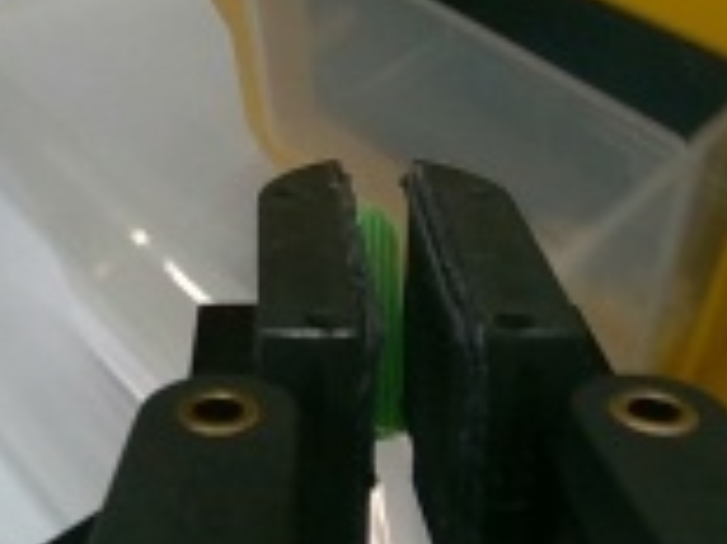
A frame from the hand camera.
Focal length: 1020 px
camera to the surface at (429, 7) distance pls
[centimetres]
18.6 centimeters
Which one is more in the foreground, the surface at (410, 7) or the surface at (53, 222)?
the surface at (53, 222)
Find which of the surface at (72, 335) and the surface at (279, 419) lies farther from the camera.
the surface at (72, 335)
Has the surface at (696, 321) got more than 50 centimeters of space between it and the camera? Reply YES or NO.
NO
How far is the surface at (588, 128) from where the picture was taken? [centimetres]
17.3 centimeters
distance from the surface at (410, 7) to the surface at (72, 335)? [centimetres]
13.2 centimeters
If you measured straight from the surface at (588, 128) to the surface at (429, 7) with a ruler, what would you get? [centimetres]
3.8 centimeters
